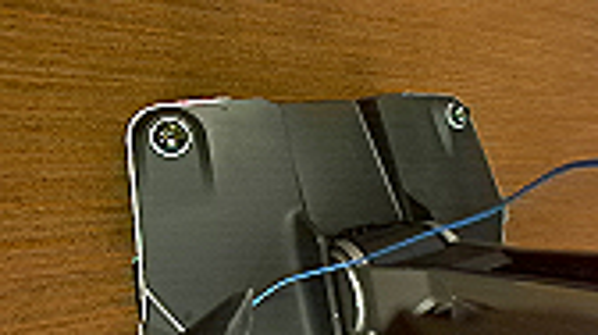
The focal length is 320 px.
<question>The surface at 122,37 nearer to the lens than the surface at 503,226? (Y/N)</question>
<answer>N</answer>
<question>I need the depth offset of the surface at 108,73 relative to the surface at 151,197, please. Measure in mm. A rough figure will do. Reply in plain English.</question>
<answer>by 223 millimetres</answer>
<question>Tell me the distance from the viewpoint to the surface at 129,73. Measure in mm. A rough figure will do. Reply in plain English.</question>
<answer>About 630 millimetres from the camera.</answer>
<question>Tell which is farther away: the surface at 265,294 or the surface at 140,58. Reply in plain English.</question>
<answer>The surface at 140,58 is farther.</answer>
